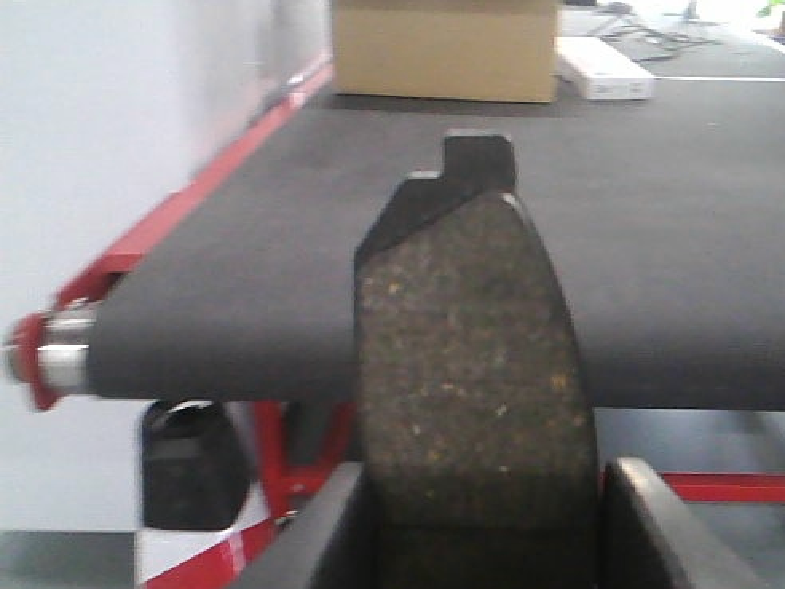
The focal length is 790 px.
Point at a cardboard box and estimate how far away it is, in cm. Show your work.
Position in the image: (444, 34)
Edges: (332, 35), (557, 35)
Span in the image = 557 − 332 = 225 px
Actual span ≈ 43.8 cm
Depth = focal length × actual span ÷ span in the image = 790 × 43.8 ÷ 225 = 153.8 cm
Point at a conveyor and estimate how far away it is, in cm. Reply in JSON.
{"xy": [718, 225], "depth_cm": 98.1}
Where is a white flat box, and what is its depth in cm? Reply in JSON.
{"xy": [605, 67], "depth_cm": 170.5}
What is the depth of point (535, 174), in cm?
116.2
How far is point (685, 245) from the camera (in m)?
0.93
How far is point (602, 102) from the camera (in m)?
1.62
